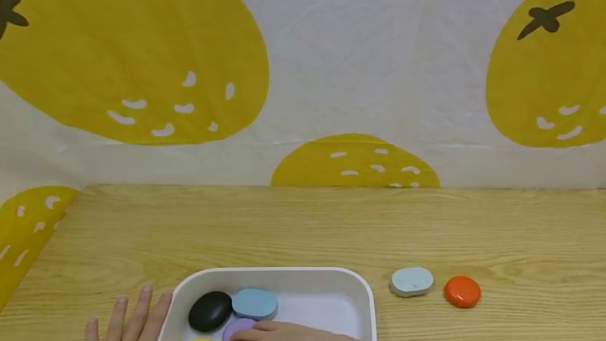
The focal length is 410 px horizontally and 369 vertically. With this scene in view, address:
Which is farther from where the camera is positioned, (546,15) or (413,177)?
(413,177)

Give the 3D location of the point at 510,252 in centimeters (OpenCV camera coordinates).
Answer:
(32.3, 14.3, 59.5)

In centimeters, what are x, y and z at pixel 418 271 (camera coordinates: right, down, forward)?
(16.3, 16.0, 55.4)

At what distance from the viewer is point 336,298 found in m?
0.545

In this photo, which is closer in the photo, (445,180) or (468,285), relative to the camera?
(468,285)

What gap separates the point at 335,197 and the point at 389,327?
27.2 centimetres

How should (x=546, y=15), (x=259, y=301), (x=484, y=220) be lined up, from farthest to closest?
1. (x=484, y=220)
2. (x=259, y=301)
3. (x=546, y=15)

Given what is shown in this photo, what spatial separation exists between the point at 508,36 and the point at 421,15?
0.113m

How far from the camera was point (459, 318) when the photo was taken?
52.5 centimetres

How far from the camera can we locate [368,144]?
64.5 cm

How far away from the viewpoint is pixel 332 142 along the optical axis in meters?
0.649

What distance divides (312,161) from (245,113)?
140 millimetres

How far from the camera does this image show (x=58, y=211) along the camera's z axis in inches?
26.79

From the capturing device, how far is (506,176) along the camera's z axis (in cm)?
69.2

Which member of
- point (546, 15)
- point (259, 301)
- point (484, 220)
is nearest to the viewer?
point (546, 15)

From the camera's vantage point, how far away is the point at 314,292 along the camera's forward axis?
0.547m

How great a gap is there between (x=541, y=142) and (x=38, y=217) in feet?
2.496

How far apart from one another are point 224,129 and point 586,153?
59.4 centimetres

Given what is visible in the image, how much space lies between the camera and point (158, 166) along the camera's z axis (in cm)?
71.2

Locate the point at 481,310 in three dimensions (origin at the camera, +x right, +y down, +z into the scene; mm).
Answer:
(249, 218, 532)

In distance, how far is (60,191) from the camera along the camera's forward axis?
70.7 centimetres

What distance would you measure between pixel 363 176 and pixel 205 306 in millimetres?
337
